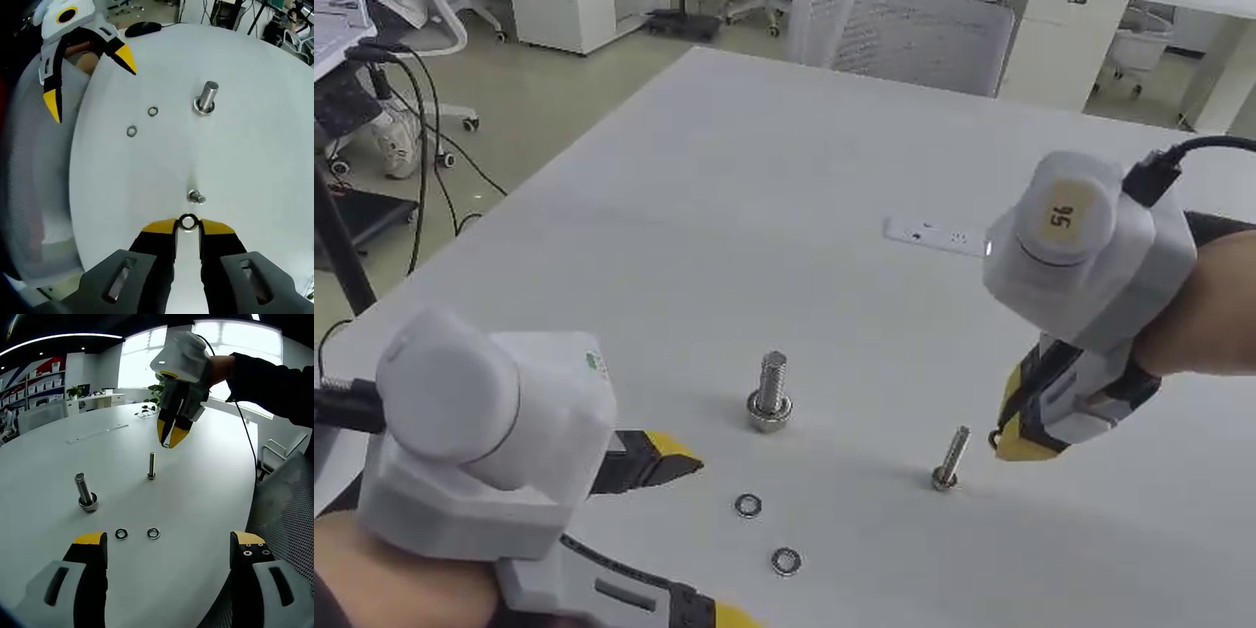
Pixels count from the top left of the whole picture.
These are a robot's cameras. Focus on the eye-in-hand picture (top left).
| lens-to-spot at column 69, row 168 distance | 22.5cm |
| depth of the spot at column 116, row 210 | 20.0cm |
| the spot at column 76, row 110 distance to camera | 25.4cm |
| distance from camera to the spot at column 247, row 100 | 21.4cm |
| depth at the spot at column 216, row 115 | 21.3cm |
| estimated 3D distance, the spot at column 247, row 100 to the spot at column 116, row 210 | 30.9cm |
